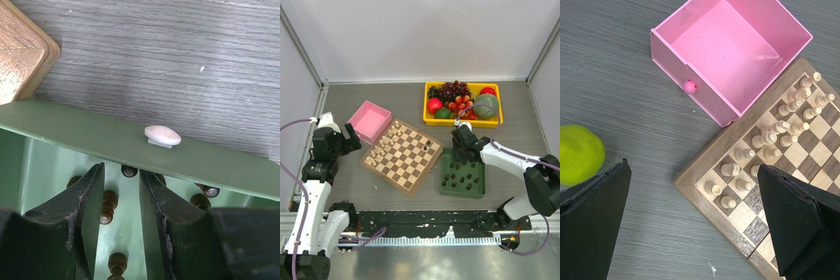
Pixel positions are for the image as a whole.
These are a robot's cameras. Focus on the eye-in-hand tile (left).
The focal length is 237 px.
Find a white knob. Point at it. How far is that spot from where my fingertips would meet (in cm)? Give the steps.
Where the fingertips would meet: pixel (120, 172), depth ≈ 14.9 cm
White knob: pixel (162, 135), depth ≈ 12.8 cm
Forward = object depth - fingertip depth = 12.8 - 14.9 = -2.1 cm
Right of the fingertips ≈ 2.3 cm
Down from the fingertips ≈ -2.3 cm
Distance = √(forward² + right² + down²) = √((-2.1)² + 2.3² + (-2.3)²) = 3.9 cm
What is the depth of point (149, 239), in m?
0.09
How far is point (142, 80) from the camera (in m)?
0.16
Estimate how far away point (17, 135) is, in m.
0.16
